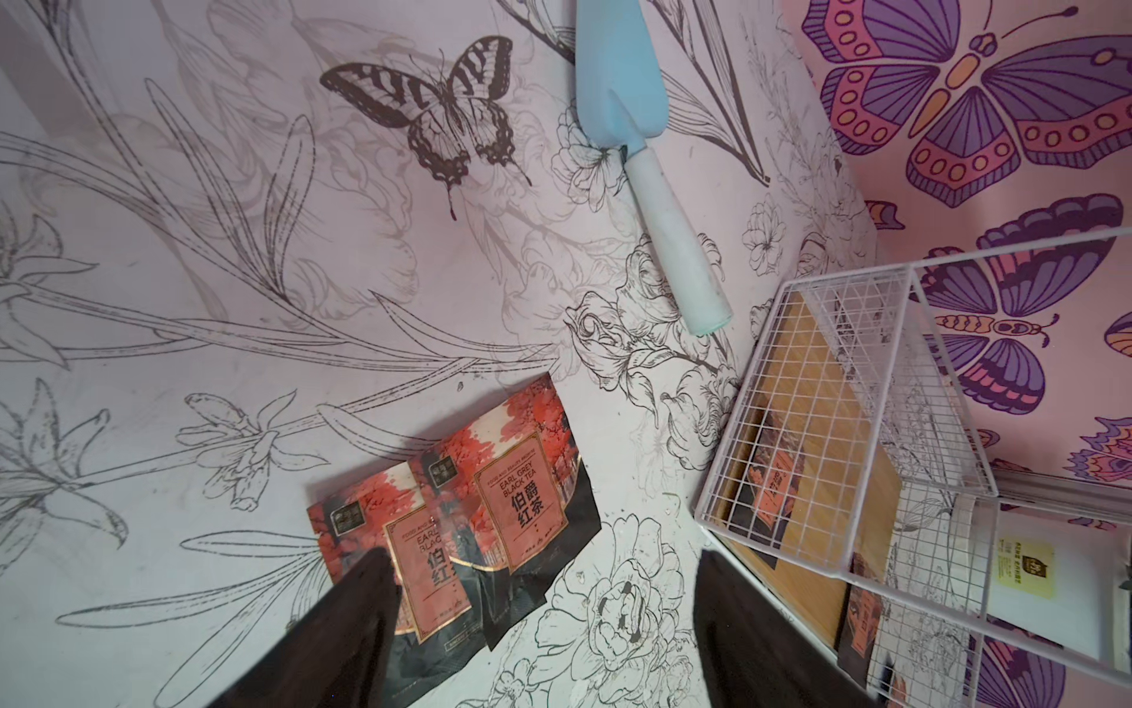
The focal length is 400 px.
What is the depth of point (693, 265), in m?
0.216
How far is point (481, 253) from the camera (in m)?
0.181
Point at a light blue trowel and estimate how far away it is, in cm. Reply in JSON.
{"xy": [622, 99], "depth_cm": 22.5}
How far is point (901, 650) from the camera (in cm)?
44.7
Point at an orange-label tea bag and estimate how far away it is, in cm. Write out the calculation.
Position in the image: (516, 480)
Opposite edges: (505, 454), (542, 548)
Apparent size = √((542 - 505)² + (548 - 454)²) = 101 px
True size ≈ 4.7 cm
Depth = focal length · true size / apparent size = 400 · 4.7 / 101 = 18.6 cm
